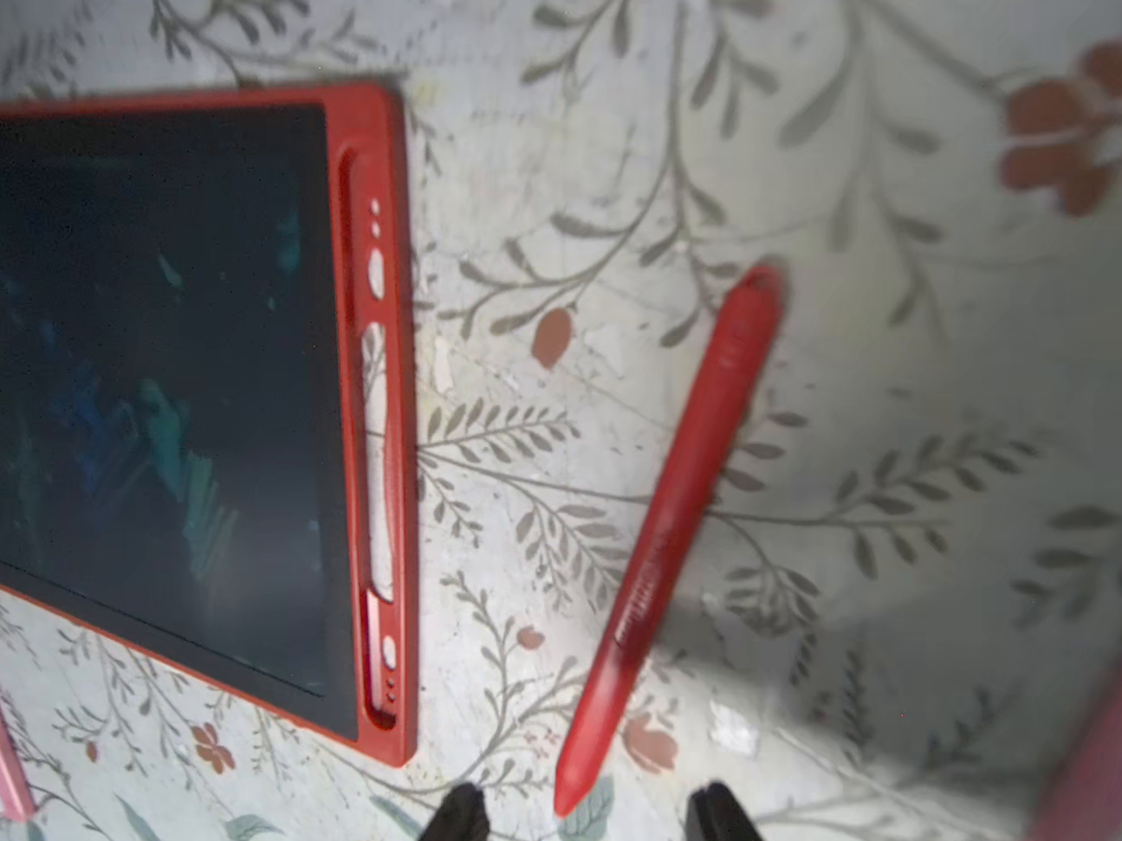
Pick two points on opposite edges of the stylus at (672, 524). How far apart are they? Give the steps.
Real size ≈ 11.4 cm
Opposite edges: (563, 817), (769, 266)
Apparent size = √((769 − 563)² + (817 − 266)²) = 588 px
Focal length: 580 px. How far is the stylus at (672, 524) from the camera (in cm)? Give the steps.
Depth = focal length × real size ÷ apparent size = 580 × 11.4 ÷ 588 = 11.2 cm
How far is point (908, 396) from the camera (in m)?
0.09
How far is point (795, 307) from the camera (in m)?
0.09
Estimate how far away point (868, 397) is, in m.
0.09
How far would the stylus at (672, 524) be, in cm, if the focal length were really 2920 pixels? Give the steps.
Depth = focal length × real size ÷ apparent size = 2920 × 11.4 ÷ 588 = 56.6 cm
